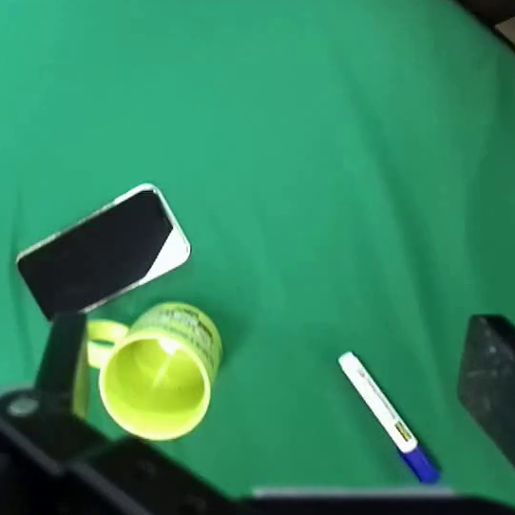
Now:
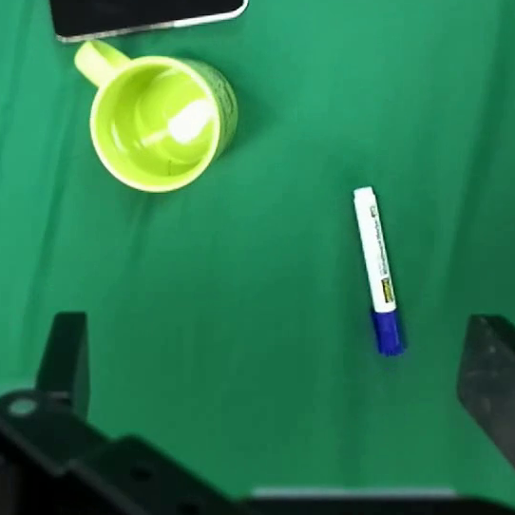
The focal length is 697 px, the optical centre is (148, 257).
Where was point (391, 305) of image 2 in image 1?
[412, 442]
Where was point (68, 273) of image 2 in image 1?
hidden
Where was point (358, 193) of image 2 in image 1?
[342, 360]
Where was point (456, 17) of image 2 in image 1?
[355, 202]
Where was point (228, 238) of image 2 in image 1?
[253, 431]
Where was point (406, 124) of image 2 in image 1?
[355, 294]
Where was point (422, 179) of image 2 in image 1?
[388, 330]
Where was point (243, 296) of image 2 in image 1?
[287, 475]
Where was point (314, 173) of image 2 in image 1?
[299, 356]
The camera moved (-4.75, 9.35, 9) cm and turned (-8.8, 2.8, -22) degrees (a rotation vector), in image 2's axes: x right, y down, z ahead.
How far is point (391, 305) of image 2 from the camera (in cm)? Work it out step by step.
Match in image 1: (412, 442)
Lens distortion: small
Without the rotation = (412, 442) rotated by (8.8, -2.8, 22) degrees = (302, 406)
Parallax in y = 406 − 305 = 101 px
Pixels from centre = 406 − 257 = 149 px
Depth = (focal length × move down − pixels from centre × move ahead) ÷ parallax = (697 × 9.35 − 149 × 9) ÷ 101 = (6516.95 − 1341) ÷ 101 = 5175.95 ÷ 101 = 51.2 cm
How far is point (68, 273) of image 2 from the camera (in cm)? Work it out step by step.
Match in image 1: hidden, so can't triangulate
Depth ≈ 59.9 cm
